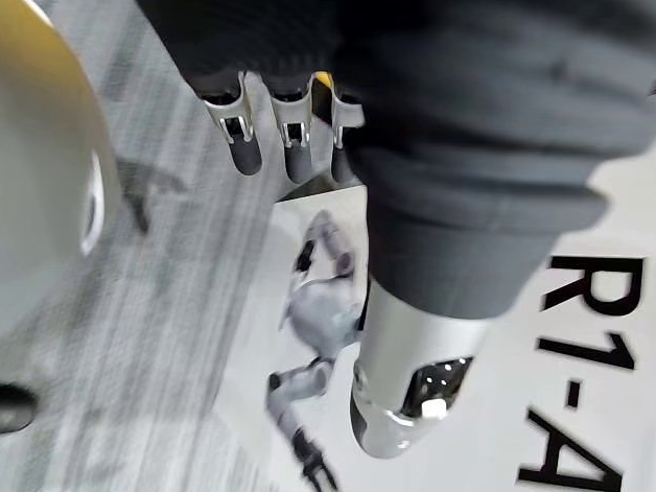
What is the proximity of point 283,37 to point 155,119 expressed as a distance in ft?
2.040

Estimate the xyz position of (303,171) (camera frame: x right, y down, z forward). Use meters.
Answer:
(-0.014, -0.042, 0.182)

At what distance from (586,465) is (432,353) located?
225 mm

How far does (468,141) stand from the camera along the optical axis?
0.050 meters

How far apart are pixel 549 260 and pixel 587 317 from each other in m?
0.052

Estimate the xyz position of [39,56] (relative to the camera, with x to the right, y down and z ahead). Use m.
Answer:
(-0.153, -0.100, 0.171)

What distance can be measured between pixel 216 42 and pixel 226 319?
2.061ft

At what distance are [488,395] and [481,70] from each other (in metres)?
0.290

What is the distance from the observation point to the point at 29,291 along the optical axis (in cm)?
18.6

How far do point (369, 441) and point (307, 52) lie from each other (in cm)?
12.6

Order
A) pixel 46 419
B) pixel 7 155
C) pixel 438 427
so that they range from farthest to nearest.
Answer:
1. pixel 46 419
2. pixel 438 427
3. pixel 7 155

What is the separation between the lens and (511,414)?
0.245 metres

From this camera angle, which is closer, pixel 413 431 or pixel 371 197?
pixel 371 197

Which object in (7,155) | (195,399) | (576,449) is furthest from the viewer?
(195,399)

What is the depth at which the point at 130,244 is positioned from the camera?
54.5cm

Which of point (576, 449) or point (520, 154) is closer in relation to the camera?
point (520, 154)

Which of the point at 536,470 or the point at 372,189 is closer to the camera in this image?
the point at 372,189

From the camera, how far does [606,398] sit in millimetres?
207

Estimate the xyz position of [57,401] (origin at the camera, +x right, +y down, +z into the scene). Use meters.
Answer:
(-0.411, 0.237, 0.482)

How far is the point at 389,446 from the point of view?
11.4cm

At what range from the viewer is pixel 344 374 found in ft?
1.288

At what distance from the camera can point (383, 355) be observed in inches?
3.48

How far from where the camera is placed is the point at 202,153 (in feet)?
2.043
